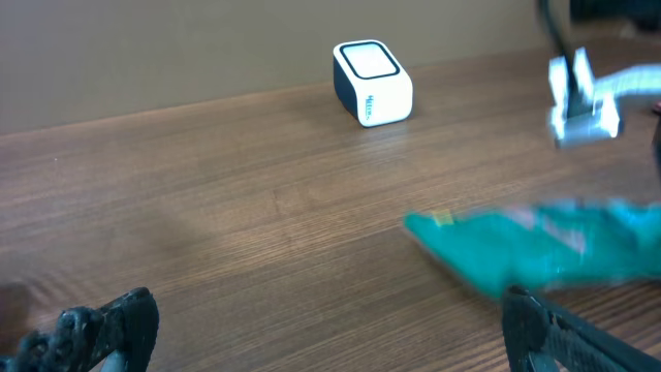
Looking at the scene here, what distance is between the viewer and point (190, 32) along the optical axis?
1.655 feet

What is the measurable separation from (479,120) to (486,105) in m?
0.06

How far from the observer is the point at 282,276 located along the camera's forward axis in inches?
11.26

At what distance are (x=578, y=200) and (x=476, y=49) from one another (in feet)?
1.56

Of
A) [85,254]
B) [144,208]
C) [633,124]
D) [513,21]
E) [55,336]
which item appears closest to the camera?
[55,336]

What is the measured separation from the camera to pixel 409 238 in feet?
1.04

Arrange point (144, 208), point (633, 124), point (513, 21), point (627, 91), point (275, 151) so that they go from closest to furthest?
1. point (627, 91)
2. point (144, 208)
3. point (275, 151)
4. point (633, 124)
5. point (513, 21)

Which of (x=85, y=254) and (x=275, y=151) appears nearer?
(x=85, y=254)

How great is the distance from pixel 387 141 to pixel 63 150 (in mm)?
443

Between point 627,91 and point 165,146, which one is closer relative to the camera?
point 627,91

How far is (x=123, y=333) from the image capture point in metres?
0.08

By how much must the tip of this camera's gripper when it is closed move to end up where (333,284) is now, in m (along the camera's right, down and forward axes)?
(0.002, 0.047, 0.183)

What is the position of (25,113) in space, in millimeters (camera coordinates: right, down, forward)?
(-451, -108, 488)

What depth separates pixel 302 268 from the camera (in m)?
0.29

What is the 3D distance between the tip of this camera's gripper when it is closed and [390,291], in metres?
0.19

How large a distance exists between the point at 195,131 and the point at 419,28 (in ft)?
1.49

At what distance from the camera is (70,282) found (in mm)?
284

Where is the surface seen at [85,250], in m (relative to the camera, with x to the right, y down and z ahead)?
(-0.233, 0.060, 0.312)

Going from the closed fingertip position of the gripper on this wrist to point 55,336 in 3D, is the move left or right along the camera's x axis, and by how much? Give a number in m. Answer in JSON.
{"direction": "left", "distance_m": 0.054}

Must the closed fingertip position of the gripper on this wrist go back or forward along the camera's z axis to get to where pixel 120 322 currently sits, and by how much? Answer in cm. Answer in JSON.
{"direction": "back", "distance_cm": 1.8}

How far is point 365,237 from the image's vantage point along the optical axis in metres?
0.32

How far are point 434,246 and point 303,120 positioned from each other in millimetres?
298

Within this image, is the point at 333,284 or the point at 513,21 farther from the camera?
the point at 513,21

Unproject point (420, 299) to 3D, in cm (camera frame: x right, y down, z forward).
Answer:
(7.0, 8.9, 26.6)

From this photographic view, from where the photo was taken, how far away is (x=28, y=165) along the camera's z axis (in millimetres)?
426

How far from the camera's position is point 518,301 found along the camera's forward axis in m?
0.09

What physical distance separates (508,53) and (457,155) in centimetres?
46.7
